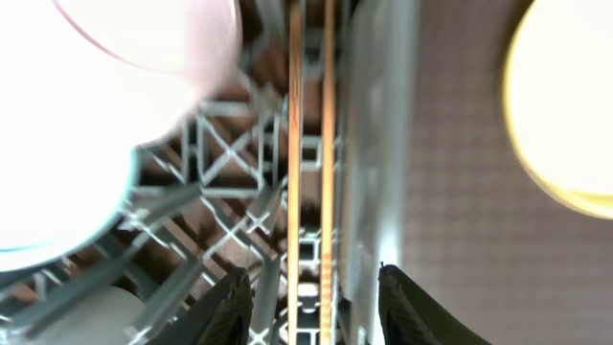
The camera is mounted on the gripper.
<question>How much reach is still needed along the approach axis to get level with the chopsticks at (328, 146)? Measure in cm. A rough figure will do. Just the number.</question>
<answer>12</answer>
